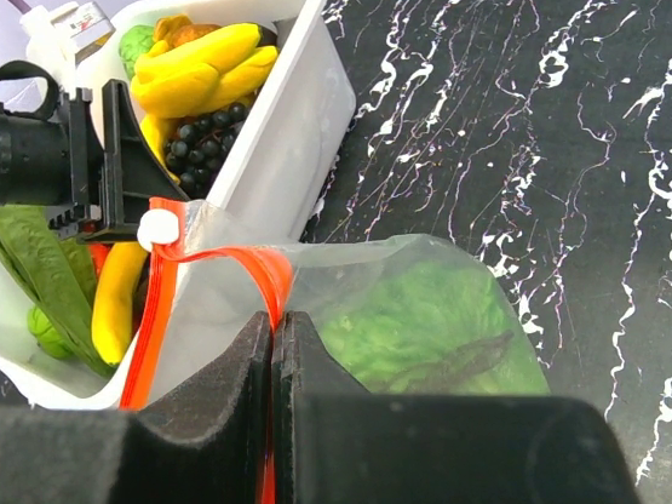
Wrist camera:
**Question:** Work out how far the spot at (486, 181) is from the camera's viewpoint. Report lengths in cm. Number only.
**Answer:** 45.8

**Question:** Which one is more distant from the lens: the spot at (326, 133) or the spot at (74, 11)?
**Answer:** spot at (326, 133)

**Question:** i need the depth for the spot at (477, 114)
Report lengths in cm. Number only.
**Answer:** 49.7

**Question:** Camera-to-spot at (576, 247) range, in cm? Number only.
**Answer:** 39.8

**Question:** what is distance of the spot at (665, 389) to the camera
Report lengths in cm. Number only.
**Answer:** 33.2

**Question:** Work out how far the spot at (279, 348) is from the camera's viewpoint. Report lengths in cm. Number only.
**Answer:** 11.9

**Question:** need distance the spot at (326, 133) to the spot at (74, 11)
Report lengths in cm. Number only.
**Answer:** 24.1

**Question:** dist the spot at (477, 114) to the spot at (486, 181), in cm? Number only.
**Answer:** 7.7

